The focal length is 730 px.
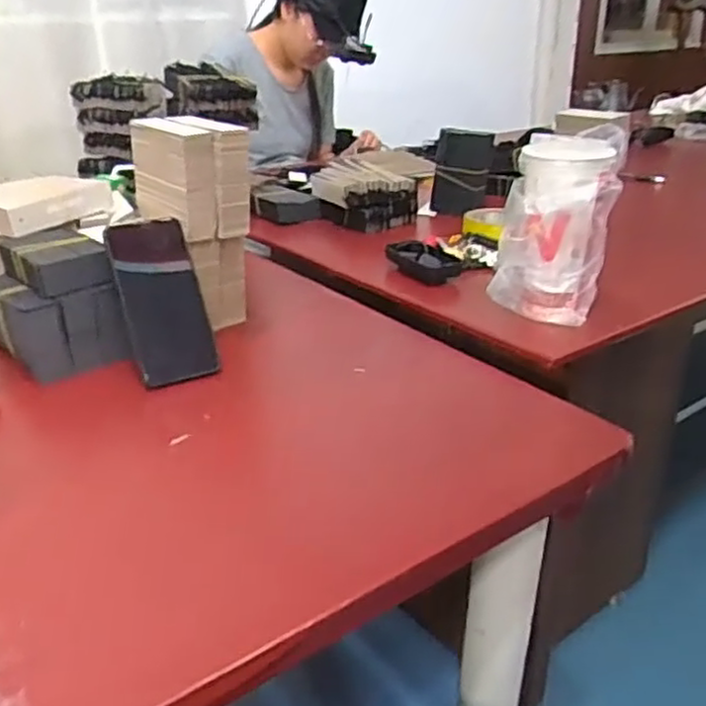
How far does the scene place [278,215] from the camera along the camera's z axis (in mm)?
1095

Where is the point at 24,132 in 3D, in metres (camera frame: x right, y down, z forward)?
(-0.860, -0.576, 1.899)

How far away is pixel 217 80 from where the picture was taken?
1037 mm

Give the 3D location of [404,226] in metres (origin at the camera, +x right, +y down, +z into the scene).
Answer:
(0.078, -0.190, 1.095)

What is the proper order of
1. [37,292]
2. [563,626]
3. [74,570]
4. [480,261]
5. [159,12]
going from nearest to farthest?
[74,570]
[37,292]
[480,261]
[563,626]
[159,12]

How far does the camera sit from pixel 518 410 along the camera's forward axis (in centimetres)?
69.9

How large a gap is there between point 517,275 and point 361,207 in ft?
1.151

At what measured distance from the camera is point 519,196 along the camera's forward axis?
71.6 cm

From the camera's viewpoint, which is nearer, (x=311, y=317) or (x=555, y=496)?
(x=555, y=496)

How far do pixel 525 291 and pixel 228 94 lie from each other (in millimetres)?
553

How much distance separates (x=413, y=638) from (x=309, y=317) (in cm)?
70.1

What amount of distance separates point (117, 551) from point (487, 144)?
2.664 feet

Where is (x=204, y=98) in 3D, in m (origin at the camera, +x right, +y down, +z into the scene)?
(-0.209, -0.358, 1.021)

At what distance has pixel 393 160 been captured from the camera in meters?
1.502

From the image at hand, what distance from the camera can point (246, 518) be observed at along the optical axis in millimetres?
607

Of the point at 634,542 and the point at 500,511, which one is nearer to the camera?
the point at 500,511

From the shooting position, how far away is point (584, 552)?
1.228 metres

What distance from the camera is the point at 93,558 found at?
1.682 ft

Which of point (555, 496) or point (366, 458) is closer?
point (555, 496)

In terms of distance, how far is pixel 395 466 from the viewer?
64.9 centimetres

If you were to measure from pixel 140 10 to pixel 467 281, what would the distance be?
1.490m

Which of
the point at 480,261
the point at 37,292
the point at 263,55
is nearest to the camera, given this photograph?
the point at 37,292

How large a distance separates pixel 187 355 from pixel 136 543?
0.662ft
